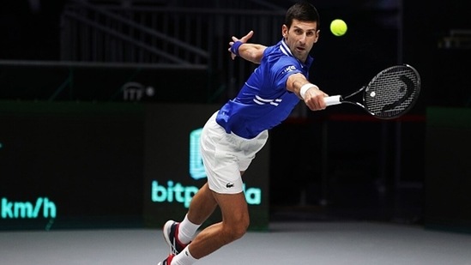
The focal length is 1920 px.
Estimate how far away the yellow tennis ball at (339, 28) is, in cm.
1202.3
